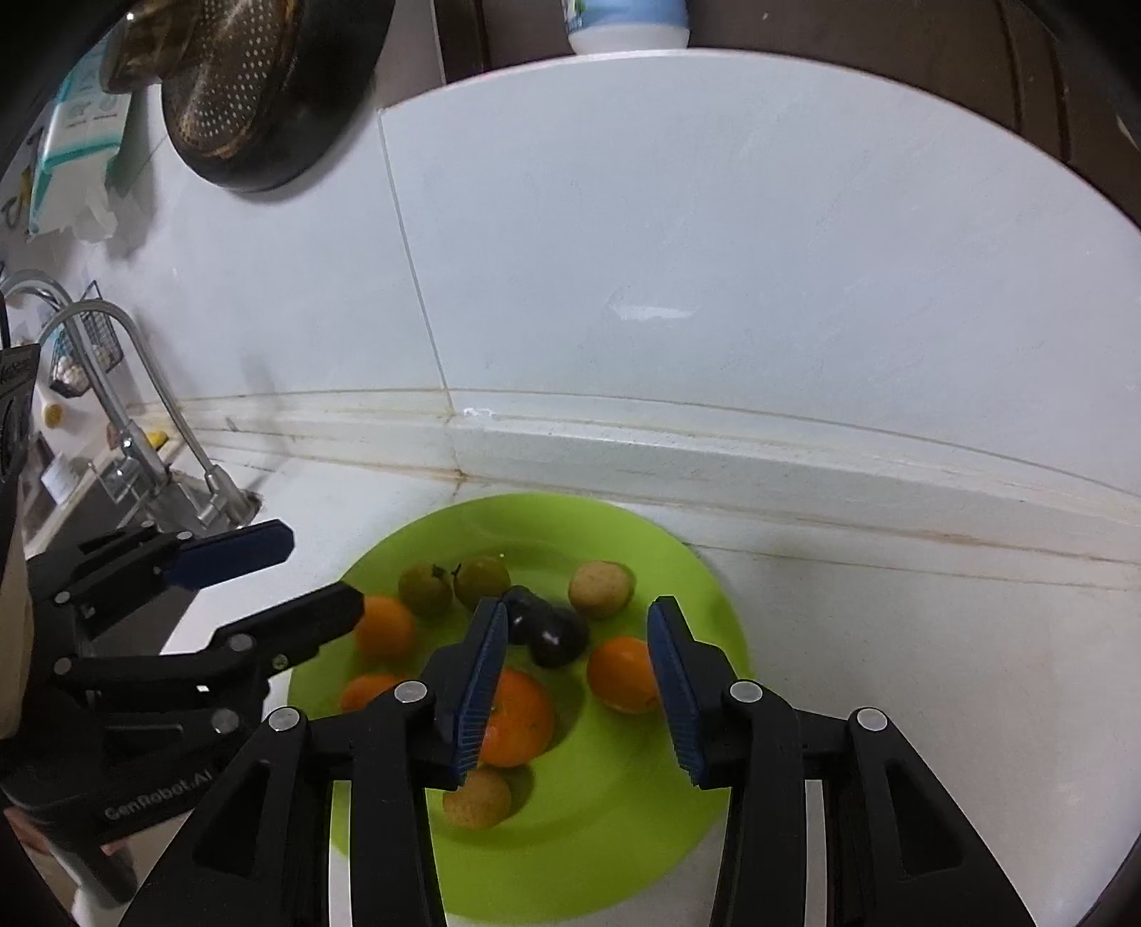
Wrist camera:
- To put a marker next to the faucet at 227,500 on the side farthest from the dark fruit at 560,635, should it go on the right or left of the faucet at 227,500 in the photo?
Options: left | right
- left
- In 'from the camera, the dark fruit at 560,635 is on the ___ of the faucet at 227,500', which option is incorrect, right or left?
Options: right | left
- left
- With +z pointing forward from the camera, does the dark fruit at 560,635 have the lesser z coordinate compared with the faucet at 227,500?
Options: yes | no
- yes
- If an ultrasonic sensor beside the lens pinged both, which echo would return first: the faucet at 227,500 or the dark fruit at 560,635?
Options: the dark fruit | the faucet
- the dark fruit
